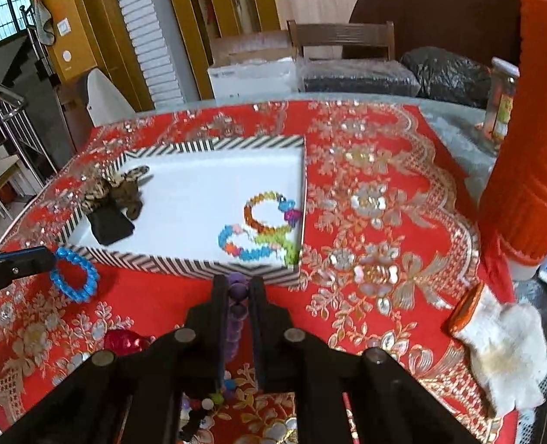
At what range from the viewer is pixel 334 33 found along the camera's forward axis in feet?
2.451

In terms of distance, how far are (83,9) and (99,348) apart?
53.59 inches

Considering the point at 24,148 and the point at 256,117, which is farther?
the point at 24,148

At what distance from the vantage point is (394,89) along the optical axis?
58.1cm

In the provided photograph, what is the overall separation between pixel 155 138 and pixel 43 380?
51.7 centimetres

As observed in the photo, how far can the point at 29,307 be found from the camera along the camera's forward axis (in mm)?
240

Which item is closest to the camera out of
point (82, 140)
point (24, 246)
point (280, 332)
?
point (280, 332)

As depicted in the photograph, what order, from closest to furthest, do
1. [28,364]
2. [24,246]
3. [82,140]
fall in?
1. [28,364]
2. [24,246]
3. [82,140]

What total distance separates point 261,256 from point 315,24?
874 mm

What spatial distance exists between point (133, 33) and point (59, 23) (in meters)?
0.440

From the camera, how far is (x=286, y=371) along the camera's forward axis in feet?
0.233

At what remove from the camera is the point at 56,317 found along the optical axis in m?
0.232

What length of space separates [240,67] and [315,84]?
0.687 ft

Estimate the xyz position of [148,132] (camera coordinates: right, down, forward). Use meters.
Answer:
(-0.296, -0.217, 0.563)

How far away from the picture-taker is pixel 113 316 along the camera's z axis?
9.35 inches

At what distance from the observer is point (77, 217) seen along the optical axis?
1.053ft

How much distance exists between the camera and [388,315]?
8.60 inches

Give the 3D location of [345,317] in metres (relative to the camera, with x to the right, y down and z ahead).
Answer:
(0.067, 0.086, 0.224)

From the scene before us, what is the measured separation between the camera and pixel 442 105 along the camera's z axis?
1.704ft

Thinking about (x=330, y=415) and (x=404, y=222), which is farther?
(x=404, y=222)

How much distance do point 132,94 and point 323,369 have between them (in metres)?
1.414

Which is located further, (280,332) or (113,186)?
(113,186)

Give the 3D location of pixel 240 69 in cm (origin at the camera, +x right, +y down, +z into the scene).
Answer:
(-7.9, -42.2, 64.7)
